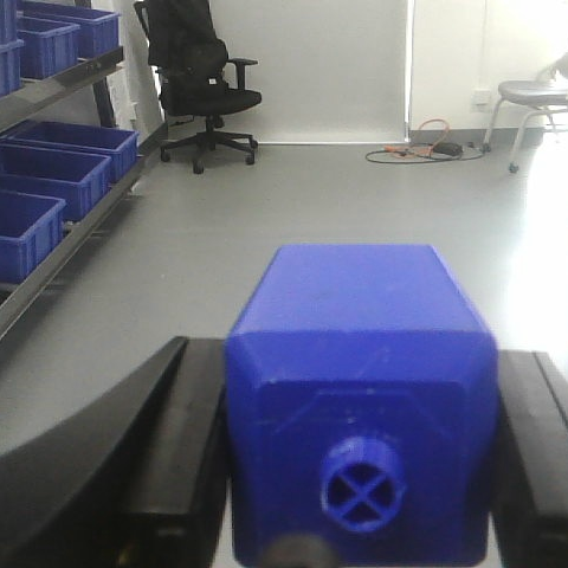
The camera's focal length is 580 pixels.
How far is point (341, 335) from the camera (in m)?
0.089
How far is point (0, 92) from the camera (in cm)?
173.1
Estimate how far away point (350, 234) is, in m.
2.581
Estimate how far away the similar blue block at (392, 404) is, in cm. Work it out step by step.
Real size: about 4.2 cm
Edges: (228, 406), (499, 403)
Size in pixels = sqrt((499 - 228)^2 + (406 - 403)^2) = 271 px
Distance from the camera = focal length * real size / size in pixels = 580 * 4.2 / 271 = 9.0 cm
